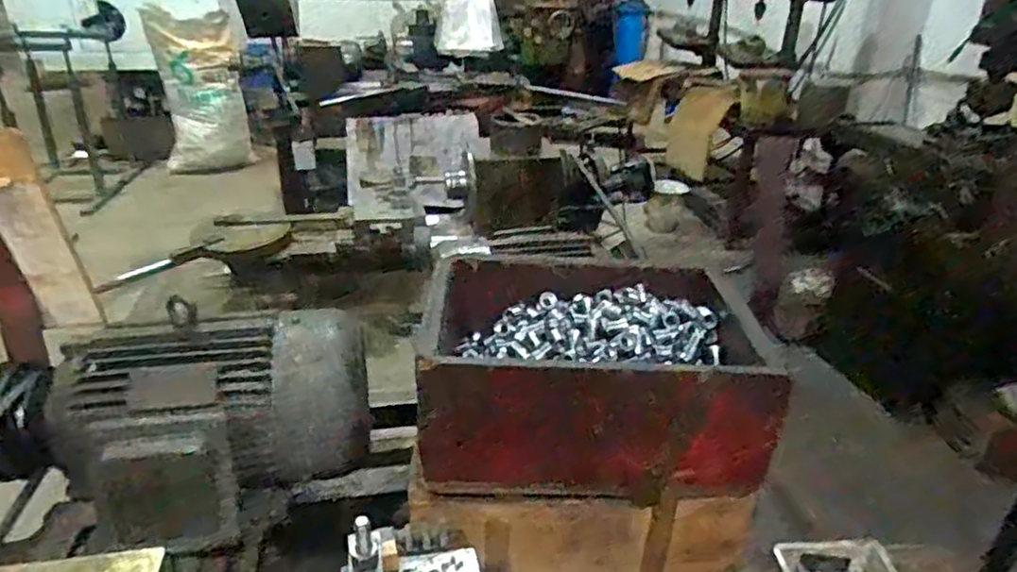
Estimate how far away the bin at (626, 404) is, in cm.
73.3
